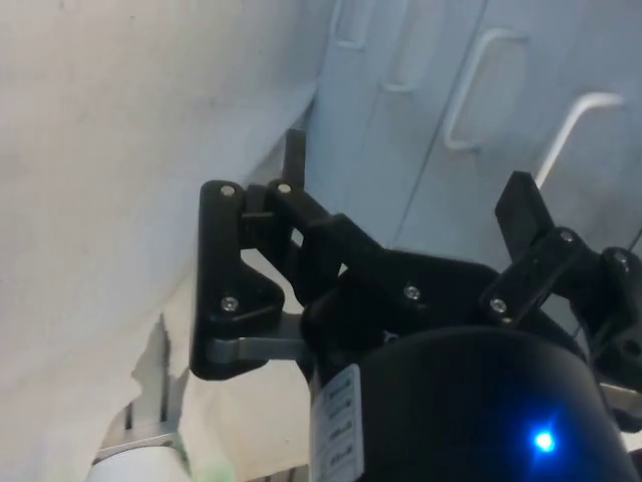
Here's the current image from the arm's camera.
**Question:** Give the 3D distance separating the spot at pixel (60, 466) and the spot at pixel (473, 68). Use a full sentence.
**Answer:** Between the spot at pixel (60, 466) and the spot at pixel (473, 68), the distance is 62.5 centimetres.

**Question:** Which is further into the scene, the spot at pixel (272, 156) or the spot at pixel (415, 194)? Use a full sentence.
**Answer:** Of the spot at pixel (272, 156) and the spot at pixel (415, 194), the more remote from the camera is the spot at pixel (272, 156).

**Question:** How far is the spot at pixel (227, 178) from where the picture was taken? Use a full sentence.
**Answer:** The spot at pixel (227, 178) appears at a camera distance of 53.3 centimetres.

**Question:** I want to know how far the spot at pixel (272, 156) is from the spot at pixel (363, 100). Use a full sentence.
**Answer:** The straight-line distance between the spot at pixel (272, 156) and the spot at pixel (363, 100) is 11.3 centimetres.

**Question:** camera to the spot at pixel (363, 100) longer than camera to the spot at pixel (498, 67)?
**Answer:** Yes

